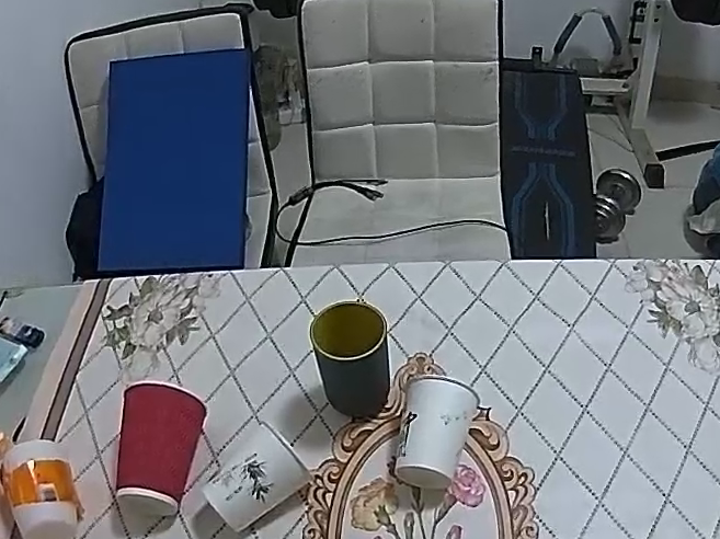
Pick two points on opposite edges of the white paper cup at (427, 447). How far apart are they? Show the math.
True size ≈ 11.0 cm
Opposite edges: (418, 488), (445, 378)
Size in pixels = √((445 - 418)² + (488 - 378)²) = 113 px
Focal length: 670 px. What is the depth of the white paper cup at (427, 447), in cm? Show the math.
Depth = focal length · true size / size in pixels = 670 · 11.0 / 113 = 65.2 cm
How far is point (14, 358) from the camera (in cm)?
76.0
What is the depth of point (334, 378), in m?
0.66
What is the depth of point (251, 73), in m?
1.31
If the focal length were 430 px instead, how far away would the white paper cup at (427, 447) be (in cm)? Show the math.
Depth = focal length · true size / size in pixels = 430 · 11.0 / 113 = 41.9 cm
